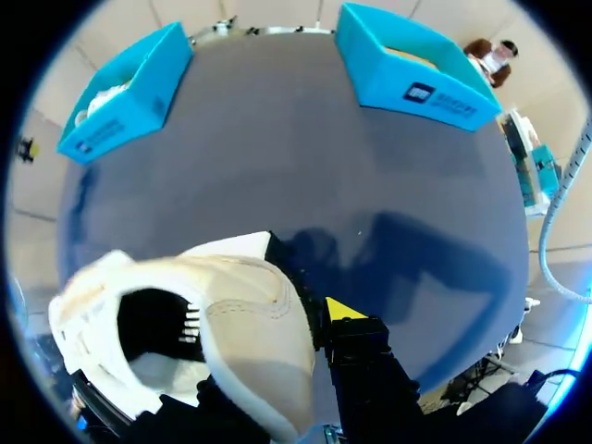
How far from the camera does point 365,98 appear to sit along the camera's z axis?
0.976ft

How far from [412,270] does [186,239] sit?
1.232ft

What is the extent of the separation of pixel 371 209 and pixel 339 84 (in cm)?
27.3

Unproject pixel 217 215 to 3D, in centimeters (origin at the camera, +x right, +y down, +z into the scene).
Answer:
(-13.9, -1.9, 27.5)

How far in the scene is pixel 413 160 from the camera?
1.043 ft

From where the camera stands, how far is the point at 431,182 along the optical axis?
317 millimetres

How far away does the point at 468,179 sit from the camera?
332mm

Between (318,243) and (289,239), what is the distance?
4.4cm

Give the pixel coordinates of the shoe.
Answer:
[232, 315]

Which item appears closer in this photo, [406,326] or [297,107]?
[406,326]

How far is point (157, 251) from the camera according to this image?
10.15 inches

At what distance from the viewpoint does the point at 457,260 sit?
1.003ft

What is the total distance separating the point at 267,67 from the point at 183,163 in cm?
27.7

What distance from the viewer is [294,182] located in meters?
0.291

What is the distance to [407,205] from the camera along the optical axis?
1.002 feet

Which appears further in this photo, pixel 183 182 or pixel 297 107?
pixel 297 107

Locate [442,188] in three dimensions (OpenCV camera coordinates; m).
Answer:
(0.268, -0.079, 0.319)
